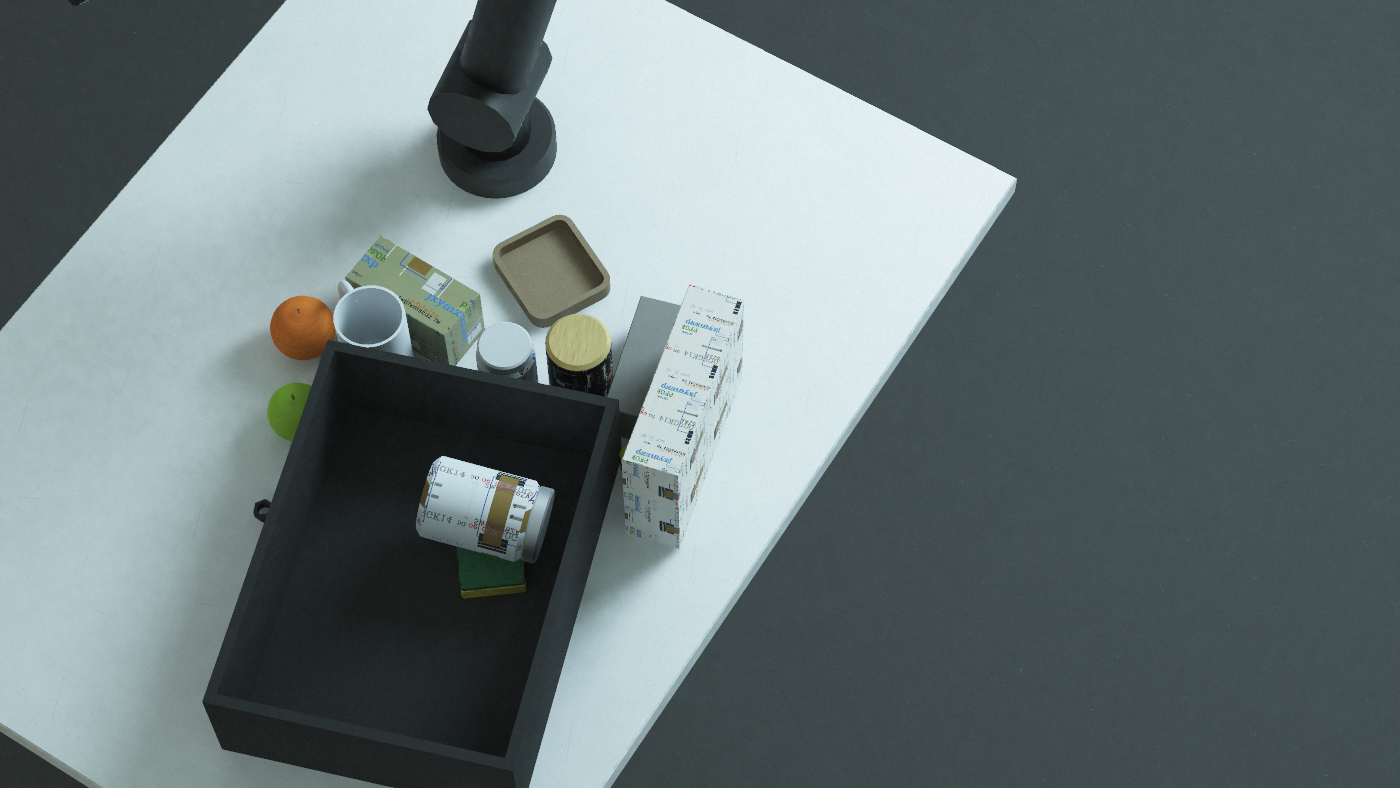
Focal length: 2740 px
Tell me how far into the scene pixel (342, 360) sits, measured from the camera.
2.75m.

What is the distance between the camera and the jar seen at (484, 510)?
2.66m.

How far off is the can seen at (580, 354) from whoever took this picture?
2.73m.

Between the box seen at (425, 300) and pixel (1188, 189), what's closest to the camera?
The box seen at (425, 300).

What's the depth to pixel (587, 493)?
2.66m.

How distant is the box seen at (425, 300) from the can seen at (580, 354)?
0.19m.

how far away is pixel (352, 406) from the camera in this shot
2.84m.

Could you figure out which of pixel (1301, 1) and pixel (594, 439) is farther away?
Pixel (1301, 1).

